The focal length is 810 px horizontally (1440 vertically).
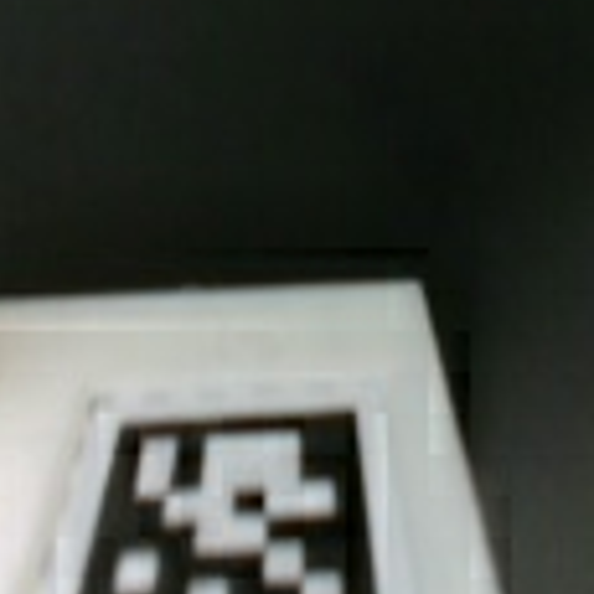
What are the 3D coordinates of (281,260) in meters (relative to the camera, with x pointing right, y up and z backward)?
(-0.002, 0.002, -0.095)

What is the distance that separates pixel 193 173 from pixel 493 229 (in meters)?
0.04

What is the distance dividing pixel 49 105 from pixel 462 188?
1.86 inches

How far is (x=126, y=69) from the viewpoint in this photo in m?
0.09

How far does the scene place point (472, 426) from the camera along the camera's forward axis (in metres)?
0.10

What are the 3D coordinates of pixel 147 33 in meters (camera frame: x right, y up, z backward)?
(-0.017, 0.016, -0.090)

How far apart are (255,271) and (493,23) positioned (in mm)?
31

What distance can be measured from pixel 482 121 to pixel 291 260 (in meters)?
0.02

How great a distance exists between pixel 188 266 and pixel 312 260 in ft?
0.05

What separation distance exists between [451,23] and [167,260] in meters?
0.04

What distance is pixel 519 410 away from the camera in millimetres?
99

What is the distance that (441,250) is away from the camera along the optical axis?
9.5 centimetres

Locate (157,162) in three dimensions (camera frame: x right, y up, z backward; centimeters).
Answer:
(-1.6, 0.9, -9.3)

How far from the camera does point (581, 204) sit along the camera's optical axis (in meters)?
0.10

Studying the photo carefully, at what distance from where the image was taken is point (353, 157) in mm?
93

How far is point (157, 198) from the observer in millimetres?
93

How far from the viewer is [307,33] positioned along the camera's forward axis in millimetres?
90

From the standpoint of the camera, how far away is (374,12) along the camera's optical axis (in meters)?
0.09
